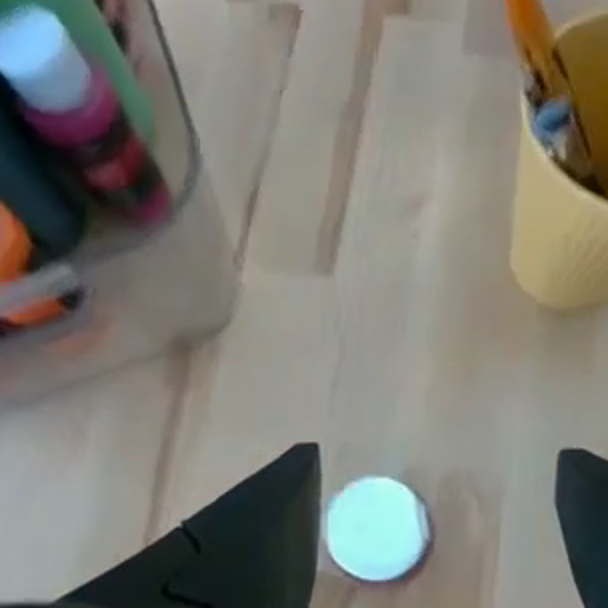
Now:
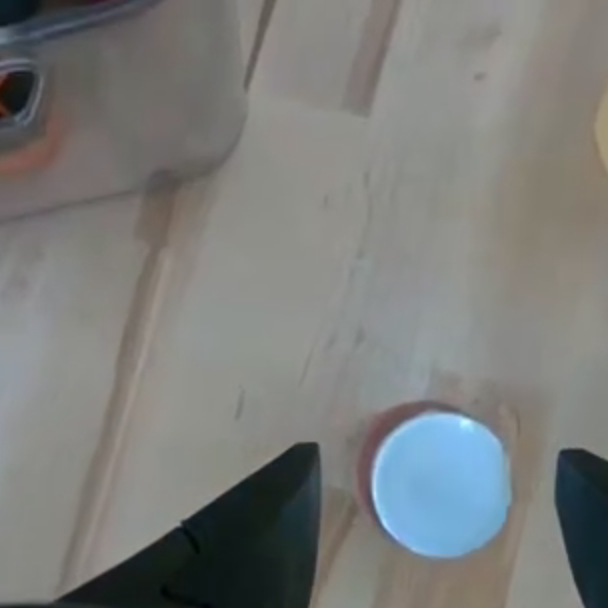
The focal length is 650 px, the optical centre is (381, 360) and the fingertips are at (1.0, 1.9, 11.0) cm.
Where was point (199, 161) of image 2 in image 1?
[204, 328]
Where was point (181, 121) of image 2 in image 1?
[190, 301]
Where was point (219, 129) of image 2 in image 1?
[218, 303]
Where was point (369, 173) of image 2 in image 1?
[338, 318]
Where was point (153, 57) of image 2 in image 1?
[169, 262]
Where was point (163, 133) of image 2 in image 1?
[177, 311]
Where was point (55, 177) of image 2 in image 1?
[100, 352]
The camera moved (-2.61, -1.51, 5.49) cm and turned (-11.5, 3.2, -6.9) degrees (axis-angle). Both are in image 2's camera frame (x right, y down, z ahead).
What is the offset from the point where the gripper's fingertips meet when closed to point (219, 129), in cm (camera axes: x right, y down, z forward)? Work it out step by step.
In image 1: (218, 303)
Lens distortion: small
Without the rotation = (218, 303) rotated by (11.5, -3.2, 6.9) degrees = (188, 143)
Parallax in x = 188 − 219 = -31 px
Pixels from centre = 188 − 381 = -193 px
Depth = (focal length × move right − pixels from centre × move ahead) ÷ parallax = (650 × (-2.61) − (-193) × 5.49) ÷ (-31) = (-1696.5 − (-1059.57)) ÷ (-31) = -636.93 ÷ (-31) = 20.5 cm
Right of the camera = (x − centre x) × depth ÷ focal length = (219 − 381) × 20.5 ÷ 650 = -5.1 cm
Down from the camera = (y − centre y) × depth ÷ focal length = (129 − 360) × 20.5 ÷ 650 = -7.3 cm
Offset = (right, down, depth) − fingertips = (-5.1, -7.3, 20.5) − (1.0, 1.9, 11.0) = (-6.1, -9.2, 9.5) cm
Between the fingers? no
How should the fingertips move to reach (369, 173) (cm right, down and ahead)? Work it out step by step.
In image 1: (338, 318)
Lens distortion: small
Without the rotation = (338, 318) rotated by (11.5, -3.2, 6.9) degrees = (313, 176)
Parallax in x = 313 − 369 = -56 px
Pixels from centre = 313 − 381 = -68 px
Depth = (focal length × move right − pixels from centre × move ahead) ÷ parallax = (650 × (-2.61) − (-68) × 5.49) ÷ (-56) = (-1696.5 − (-373.32)) ÷ (-56) = -1323.18 ÷ (-56) = 23.6 cm
Right of the camera = (x − centre x) × depth ÷ focal length = (369 − 381) × 23.6 ÷ 650 = -0.4 cm
Down from the camera = (y − centre y) × depth ÷ focal length = (173 − 360) × 23.6 ÷ 650 = -6.8 cm
Offset = (right, down, depth) − fingertips = (-0.4, -6.8, 23.6) − (1.0, 1.9, 11.0) = (-1.4, -8.7, 12.6) cm
Between the fingers? no
